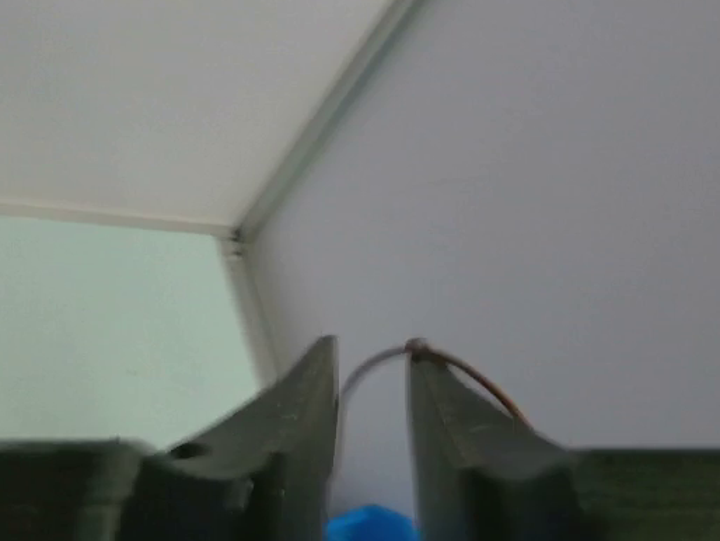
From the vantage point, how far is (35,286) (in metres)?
0.694

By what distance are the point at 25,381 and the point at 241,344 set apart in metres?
0.284

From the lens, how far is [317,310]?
2.742 ft

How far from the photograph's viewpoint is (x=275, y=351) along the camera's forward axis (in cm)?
86.8

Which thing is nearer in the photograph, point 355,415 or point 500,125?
point 500,125

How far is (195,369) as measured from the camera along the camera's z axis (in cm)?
75.3

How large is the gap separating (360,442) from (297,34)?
1.782 ft

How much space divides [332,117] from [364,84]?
6.9cm

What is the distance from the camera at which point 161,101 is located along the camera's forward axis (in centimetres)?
70.6

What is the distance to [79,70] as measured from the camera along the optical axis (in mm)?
630

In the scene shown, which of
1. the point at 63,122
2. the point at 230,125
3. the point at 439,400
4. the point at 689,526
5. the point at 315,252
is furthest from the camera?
the point at 315,252

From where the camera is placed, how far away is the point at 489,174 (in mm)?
617

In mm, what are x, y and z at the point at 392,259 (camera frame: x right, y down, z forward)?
(44, -14, 723)

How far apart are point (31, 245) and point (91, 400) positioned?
0.229 meters

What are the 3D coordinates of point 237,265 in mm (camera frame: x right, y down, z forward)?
(-207, -8, 933)

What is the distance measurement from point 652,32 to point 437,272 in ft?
1.076

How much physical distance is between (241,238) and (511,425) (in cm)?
92.5

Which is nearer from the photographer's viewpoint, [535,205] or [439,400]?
[439,400]

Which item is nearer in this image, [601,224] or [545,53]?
[601,224]

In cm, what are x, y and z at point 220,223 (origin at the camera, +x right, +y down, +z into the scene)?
(-24.0, -8.1, 95.2)

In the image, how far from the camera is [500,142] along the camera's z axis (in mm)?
607

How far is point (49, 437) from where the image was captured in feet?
1.975

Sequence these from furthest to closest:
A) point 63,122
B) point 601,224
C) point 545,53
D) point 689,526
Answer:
1. point 63,122
2. point 545,53
3. point 601,224
4. point 689,526
